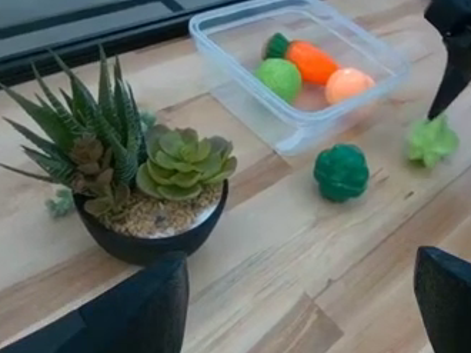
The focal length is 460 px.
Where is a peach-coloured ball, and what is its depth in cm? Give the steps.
Pixel: (348, 82)
Edges: (325, 93), (365, 73)
Size in the image = √((365 − 325)² + (93 − 73)²) = 45 px
Real size ≈ 4.4 cm
Distance = focal length × real size ÷ size in the image = 460 × 4.4 ÷ 45 = 45.0 cm
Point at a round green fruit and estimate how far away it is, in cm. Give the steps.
Pixel: (276, 72)
Edges: (262, 61), (298, 90)
Size in the image = √((298 − 262)² + (90 − 61)²) = 46 px
Real size ≈ 4.6 cm
Distance = focal length × real size ÷ size in the image = 460 × 4.6 ÷ 46 = 46.0 cm
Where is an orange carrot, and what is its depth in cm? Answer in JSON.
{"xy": [299, 50], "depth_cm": 48.9}
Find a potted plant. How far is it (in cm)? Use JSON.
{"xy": [143, 175], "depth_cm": 28.9}
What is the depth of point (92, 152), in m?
0.265
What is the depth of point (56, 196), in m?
0.352
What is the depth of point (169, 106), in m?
0.449
